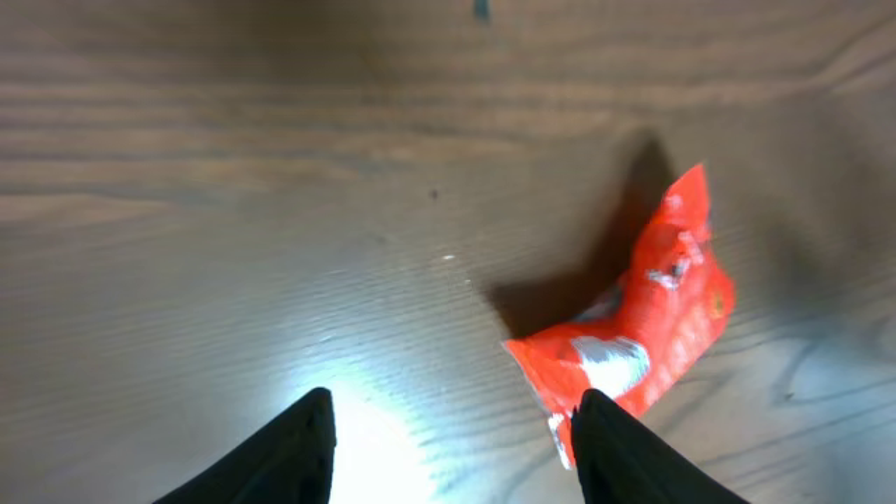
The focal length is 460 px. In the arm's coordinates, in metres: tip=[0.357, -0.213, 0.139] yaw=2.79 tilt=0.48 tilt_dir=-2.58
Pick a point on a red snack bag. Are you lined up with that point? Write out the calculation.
Red snack bag: at (620, 352)
Where the gripper would land: (360, 293)
Gap right in the image ≈ 0.123 m
Gap up in the image ≈ -0.027 m
Image right, in the arm's axes = (cos(yaw), sin(yaw)) = (cos(2.79), sin(2.79)) = (-0.939, 0.344)
Image up, in the arm's axes = (-sin(yaw), cos(yaw)) = (-0.344, -0.939)
Move = gap right · image right + gap up · image up = 0.123 · (-0.939, 0.344) + (-0.027) · (-0.344, -0.939) = (-0.106, 0.068) m
Target = tip + move = (0.357, -0.213) + (-0.106, 0.068) = (0.251, -0.145) m
Distance to move = √((-0.106)² + 0.068²) = 0.126 m
Lined up (within 0.02 m)? 0.126 ≥ 0.02, so no
